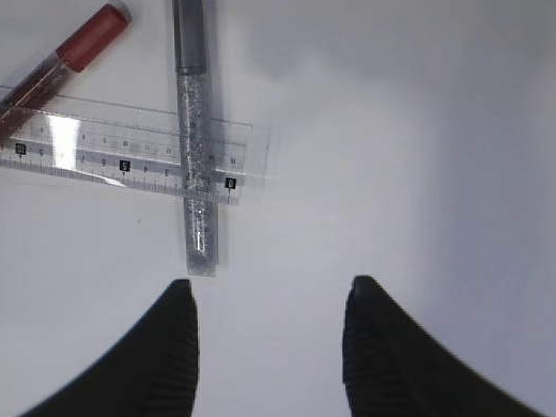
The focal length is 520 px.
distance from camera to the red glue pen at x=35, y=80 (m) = 0.237
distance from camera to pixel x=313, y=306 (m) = 0.265
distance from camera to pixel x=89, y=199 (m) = 0.264
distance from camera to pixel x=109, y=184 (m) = 0.248
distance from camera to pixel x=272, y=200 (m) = 0.252
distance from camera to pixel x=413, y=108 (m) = 0.232
